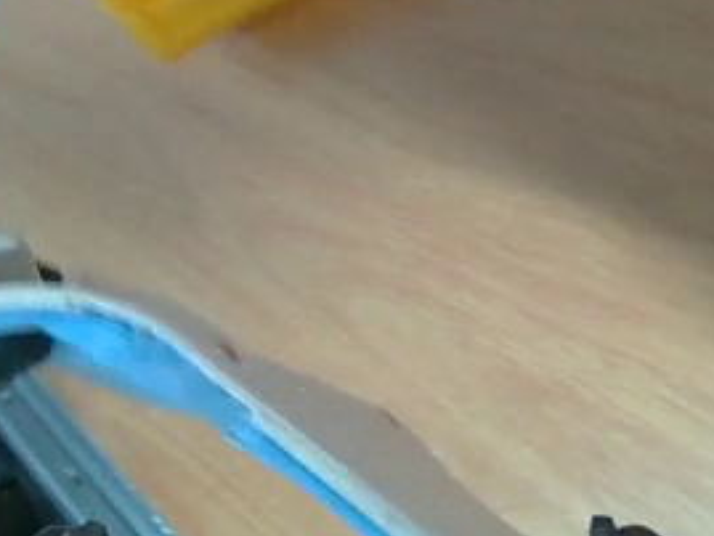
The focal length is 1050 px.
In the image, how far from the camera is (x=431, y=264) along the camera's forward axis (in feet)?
1.266

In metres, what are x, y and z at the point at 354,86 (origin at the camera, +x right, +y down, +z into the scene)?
(-0.001, -0.075, 0.425)

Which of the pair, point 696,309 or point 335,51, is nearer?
point 696,309

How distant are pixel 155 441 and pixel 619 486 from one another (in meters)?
0.260

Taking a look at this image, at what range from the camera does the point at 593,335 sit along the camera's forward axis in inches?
13.10

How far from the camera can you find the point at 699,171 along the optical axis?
0.309m

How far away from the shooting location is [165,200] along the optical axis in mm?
523

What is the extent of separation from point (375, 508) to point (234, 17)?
12.99 inches

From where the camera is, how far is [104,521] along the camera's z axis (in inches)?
21.03

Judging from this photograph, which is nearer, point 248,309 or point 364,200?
point 364,200

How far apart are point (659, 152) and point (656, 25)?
0.133ft

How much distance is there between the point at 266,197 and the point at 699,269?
21.1 centimetres

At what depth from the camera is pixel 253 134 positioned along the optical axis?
474 millimetres

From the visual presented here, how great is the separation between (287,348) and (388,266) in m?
0.067

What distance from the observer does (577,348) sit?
33.7 cm

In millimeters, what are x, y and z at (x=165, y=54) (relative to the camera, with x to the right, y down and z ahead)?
(-88, -98, 474)

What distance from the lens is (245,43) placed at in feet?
1.584

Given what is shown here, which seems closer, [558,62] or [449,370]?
[558,62]

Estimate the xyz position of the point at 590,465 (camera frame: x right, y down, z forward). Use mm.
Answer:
(73, 61, 330)

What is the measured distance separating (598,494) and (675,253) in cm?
7.8

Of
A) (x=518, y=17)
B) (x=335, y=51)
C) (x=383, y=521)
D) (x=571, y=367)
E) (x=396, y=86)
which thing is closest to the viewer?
(x=383, y=521)

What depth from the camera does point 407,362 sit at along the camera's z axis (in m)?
0.391

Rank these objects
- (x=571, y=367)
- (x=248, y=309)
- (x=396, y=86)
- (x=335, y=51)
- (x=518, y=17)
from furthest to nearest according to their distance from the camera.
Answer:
(x=248, y=309) → (x=335, y=51) → (x=396, y=86) → (x=518, y=17) → (x=571, y=367)
